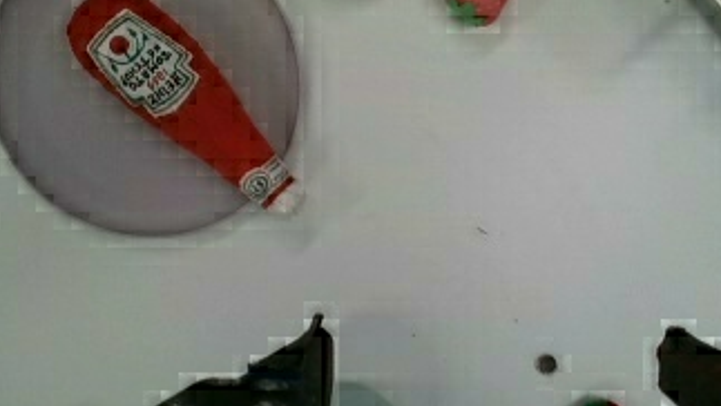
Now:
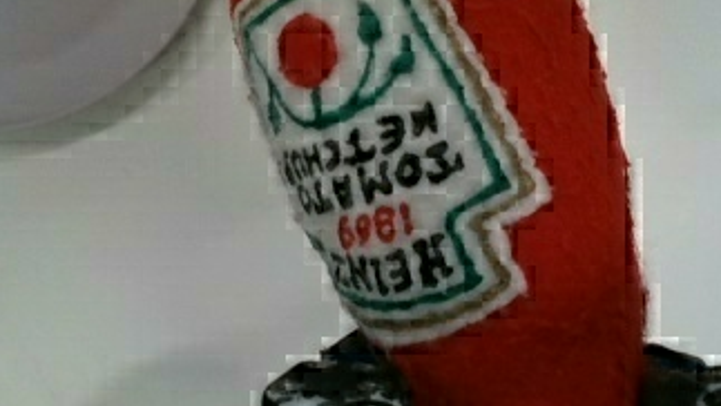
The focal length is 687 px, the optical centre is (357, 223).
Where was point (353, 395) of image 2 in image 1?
on the gripper
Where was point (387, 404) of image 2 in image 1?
on the gripper
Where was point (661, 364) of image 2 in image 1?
on the gripper
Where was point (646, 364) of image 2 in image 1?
on the gripper
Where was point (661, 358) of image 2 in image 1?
on the gripper
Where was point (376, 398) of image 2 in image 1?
on the gripper
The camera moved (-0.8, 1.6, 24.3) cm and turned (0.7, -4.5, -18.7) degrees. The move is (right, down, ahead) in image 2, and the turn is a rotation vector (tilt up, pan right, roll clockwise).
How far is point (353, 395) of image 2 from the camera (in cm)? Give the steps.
Same point in image 1: it moves with the camera, so can't triangulate
Estimated depth ≈ 12.1 cm
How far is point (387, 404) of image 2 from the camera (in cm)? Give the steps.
Same point in image 1: it moves with the camera, so can't triangulate
Estimated depth ≈ 11.4 cm
